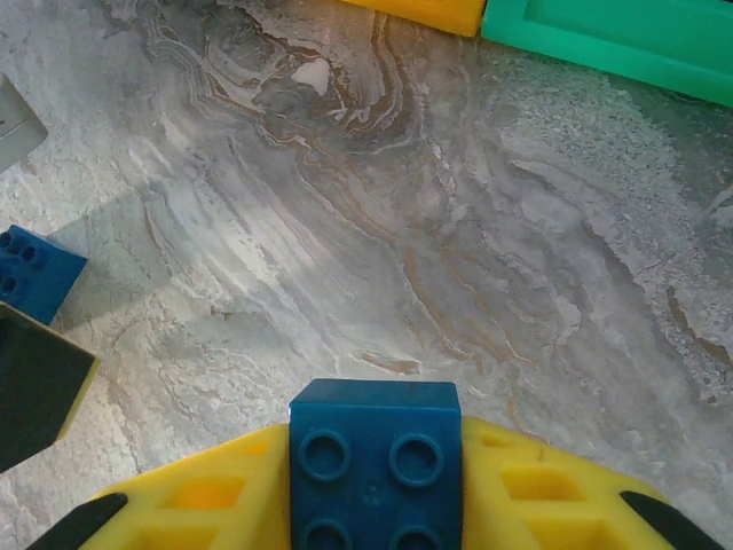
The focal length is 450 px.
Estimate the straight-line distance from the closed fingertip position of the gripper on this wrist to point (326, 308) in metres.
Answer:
0.11

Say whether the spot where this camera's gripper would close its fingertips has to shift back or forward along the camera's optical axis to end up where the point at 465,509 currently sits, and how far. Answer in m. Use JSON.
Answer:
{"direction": "back", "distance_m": 0.022}

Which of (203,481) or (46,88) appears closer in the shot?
(203,481)

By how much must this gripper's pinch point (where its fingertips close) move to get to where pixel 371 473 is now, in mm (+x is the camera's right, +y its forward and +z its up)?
(0, -14, 0)

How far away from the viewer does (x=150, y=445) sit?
7.65 inches

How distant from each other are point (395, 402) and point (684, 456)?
0.14 meters

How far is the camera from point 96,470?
0.640 feet

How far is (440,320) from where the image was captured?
18.6 centimetres

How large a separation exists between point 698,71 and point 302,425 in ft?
0.59

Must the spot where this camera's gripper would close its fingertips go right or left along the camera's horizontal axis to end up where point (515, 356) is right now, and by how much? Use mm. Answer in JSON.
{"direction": "right", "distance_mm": 58}

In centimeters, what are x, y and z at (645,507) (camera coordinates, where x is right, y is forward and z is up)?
(3.7, 5.9, -3.1)

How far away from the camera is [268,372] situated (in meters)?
0.19

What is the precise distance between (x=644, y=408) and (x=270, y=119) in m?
0.21

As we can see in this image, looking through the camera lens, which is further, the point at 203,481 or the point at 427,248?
the point at 427,248

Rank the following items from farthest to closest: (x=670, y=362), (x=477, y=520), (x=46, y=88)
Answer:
(x=46, y=88) → (x=670, y=362) → (x=477, y=520)

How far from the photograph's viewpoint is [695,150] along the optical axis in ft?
0.60

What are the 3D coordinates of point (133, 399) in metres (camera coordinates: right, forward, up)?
(-0.106, 0.201, -0.056)

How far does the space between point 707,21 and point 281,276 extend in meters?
0.18

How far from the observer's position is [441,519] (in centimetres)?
7.8

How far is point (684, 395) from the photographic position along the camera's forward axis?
6.45 inches

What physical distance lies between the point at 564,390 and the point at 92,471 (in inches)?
8.00

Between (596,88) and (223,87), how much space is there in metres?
0.18

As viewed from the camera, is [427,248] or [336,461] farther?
[427,248]

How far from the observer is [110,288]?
218mm

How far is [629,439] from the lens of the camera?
16.4 cm

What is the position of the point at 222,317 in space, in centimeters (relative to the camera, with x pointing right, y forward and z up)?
(-6.6, 20.3, -1.9)

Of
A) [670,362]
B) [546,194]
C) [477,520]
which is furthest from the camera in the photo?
[546,194]
